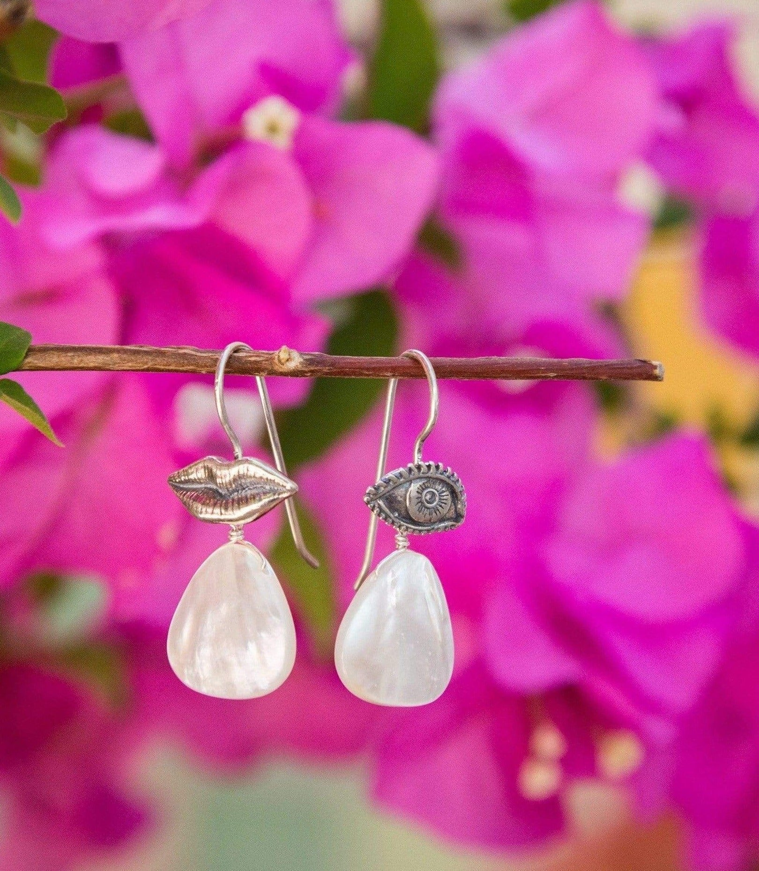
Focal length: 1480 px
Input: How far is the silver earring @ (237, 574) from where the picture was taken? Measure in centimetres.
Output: Roughly 17.3 cm from the viewpoint.
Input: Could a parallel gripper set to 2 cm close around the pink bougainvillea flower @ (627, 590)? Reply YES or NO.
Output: NO.
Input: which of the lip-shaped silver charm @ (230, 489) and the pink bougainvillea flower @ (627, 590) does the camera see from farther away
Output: Probably the pink bougainvillea flower.
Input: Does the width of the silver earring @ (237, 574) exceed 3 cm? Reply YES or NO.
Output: NO.
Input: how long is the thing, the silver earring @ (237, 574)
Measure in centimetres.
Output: I'd guess 4.1 cm.
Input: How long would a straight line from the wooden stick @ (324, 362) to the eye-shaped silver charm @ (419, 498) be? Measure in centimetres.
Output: Estimated: 1.9 cm.
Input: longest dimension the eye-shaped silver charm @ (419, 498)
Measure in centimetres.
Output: close to 1.2 cm
